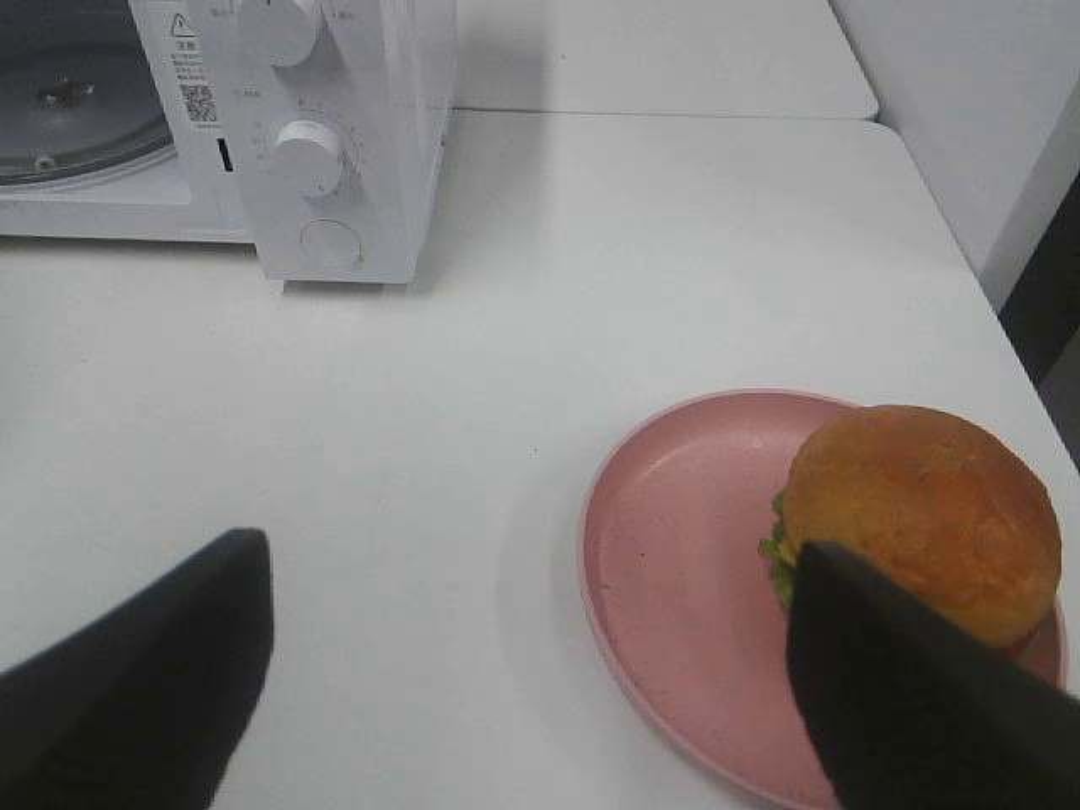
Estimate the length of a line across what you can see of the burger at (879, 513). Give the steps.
True size: about 10.2 cm
Opposite edges: (778, 494), (1060, 548)
Size in pixels = sqrt((1060 - 778)^2 + (548 - 494)^2) = 287 px
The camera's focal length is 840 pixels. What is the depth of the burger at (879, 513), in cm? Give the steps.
Depth = focal length * true size / size in pixels = 840 * 10.2 / 287 = 29.9 cm
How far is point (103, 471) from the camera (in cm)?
43.5
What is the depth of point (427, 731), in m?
0.35
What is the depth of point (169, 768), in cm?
8.7
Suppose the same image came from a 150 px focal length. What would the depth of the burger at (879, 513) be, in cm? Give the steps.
Depth = focal length * true size / size in pixels = 150 * 10.2 / 287 = 5.3 cm
